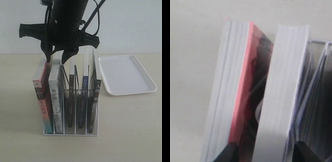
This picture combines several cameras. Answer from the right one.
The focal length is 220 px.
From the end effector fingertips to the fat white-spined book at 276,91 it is 4 cm.
